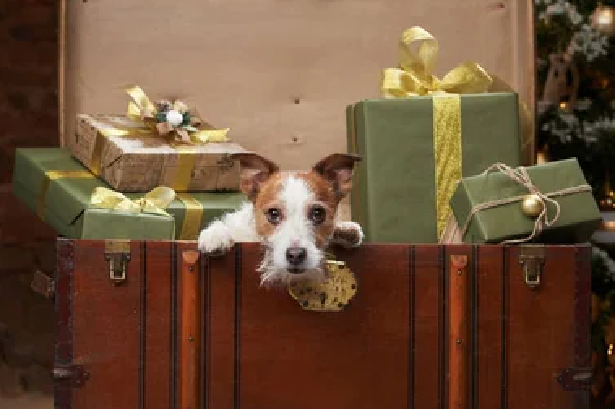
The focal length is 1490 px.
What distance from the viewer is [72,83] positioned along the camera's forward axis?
4.43m

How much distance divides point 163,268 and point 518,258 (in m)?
0.83

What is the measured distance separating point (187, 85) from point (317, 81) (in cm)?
40

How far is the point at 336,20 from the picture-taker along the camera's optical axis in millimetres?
4619

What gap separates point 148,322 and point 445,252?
2.32 feet

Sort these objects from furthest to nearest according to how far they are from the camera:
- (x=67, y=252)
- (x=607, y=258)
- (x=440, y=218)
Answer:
(x=607, y=258)
(x=440, y=218)
(x=67, y=252)

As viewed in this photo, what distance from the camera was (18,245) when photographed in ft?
20.1

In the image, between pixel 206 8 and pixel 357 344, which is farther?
pixel 206 8

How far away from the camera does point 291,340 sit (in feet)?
11.3

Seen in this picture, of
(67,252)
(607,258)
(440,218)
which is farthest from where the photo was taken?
(607,258)

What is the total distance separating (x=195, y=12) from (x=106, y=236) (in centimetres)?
126

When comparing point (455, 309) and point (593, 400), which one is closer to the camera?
point (455, 309)

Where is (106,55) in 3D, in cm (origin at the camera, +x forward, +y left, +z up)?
(450, 61, 45)

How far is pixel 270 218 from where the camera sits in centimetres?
337

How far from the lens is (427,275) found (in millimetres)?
3457

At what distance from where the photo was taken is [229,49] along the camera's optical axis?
4600 millimetres

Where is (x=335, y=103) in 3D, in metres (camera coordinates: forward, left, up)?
(4.62, -0.09, 0.31)

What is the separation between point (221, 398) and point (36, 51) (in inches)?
120

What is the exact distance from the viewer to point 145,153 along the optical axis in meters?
3.98

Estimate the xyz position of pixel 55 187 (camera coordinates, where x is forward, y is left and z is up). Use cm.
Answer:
(397, 67, 5)

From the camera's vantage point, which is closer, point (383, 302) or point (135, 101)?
point (383, 302)

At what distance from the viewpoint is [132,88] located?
4223 millimetres

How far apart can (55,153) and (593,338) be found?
6.10 feet
